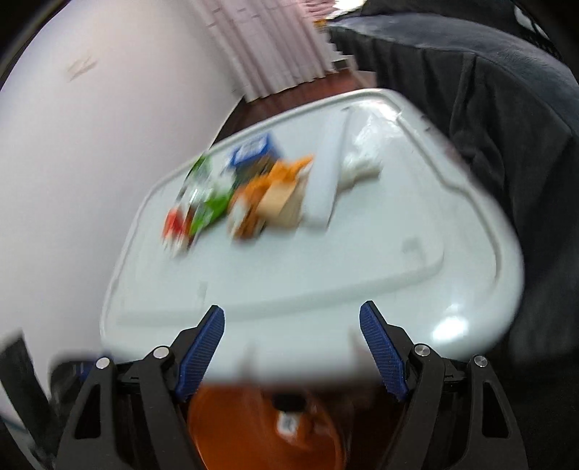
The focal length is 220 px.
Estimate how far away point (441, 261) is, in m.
0.152
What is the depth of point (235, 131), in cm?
151.2
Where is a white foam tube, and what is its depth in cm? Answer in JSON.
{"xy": [316, 206], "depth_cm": 21.1}
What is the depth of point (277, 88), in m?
1.550
